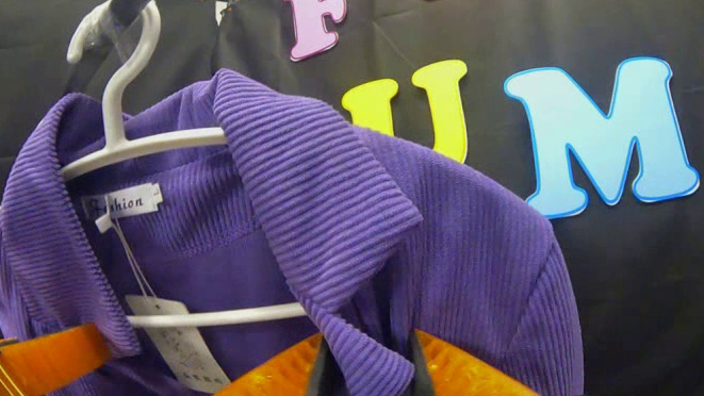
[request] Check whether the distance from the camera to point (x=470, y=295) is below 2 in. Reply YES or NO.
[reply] NO.
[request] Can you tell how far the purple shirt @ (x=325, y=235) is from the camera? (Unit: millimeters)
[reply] Approximately 109 mm.
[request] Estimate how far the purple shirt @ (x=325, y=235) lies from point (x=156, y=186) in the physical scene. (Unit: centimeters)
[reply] Just about 9.5 cm.
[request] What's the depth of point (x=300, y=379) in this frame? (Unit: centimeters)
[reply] The depth is 9.5 cm.
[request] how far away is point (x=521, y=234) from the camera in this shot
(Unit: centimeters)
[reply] About 12.4 cm from the camera.
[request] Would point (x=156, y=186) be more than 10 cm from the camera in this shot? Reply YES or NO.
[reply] YES.
